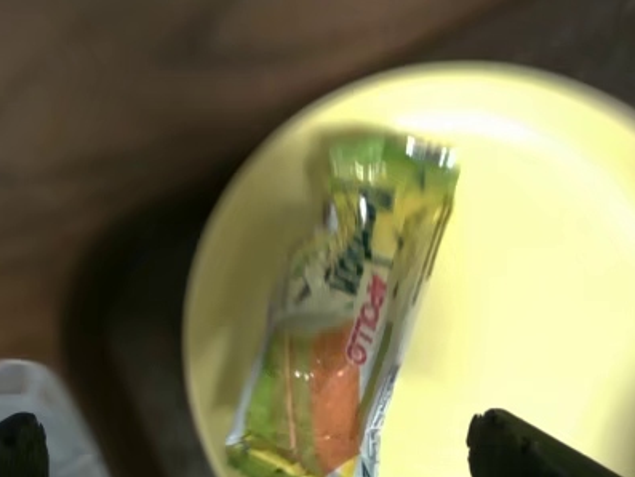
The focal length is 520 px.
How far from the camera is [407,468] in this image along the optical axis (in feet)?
0.585

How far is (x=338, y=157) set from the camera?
0.183 meters

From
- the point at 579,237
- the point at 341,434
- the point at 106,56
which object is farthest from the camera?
the point at 106,56

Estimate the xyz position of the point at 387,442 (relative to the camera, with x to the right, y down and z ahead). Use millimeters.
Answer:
(24, 70, 180)

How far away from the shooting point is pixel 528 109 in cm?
19.6

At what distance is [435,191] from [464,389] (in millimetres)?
70

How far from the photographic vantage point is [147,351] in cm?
19.0

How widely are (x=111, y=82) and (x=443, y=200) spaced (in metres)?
0.146

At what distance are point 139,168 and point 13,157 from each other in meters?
0.056

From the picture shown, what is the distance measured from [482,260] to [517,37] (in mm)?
95

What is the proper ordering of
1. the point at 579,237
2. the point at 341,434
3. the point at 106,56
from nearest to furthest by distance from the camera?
the point at 341,434, the point at 579,237, the point at 106,56

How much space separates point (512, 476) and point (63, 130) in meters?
0.206

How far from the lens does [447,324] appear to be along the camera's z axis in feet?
0.625

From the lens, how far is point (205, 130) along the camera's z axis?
0.212m

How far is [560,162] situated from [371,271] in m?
0.079

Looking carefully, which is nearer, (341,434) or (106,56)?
(341,434)

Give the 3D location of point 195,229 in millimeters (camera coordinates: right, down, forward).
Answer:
(-48, -3, 201)

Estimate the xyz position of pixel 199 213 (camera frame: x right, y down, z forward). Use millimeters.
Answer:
(-47, -10, 203)

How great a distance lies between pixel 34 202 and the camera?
0.204 meters

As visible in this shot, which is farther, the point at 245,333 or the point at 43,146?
the point at 43,146

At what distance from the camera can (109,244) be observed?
200 millimetres

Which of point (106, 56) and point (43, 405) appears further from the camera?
point (106, 56)

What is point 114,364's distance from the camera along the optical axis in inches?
7.43
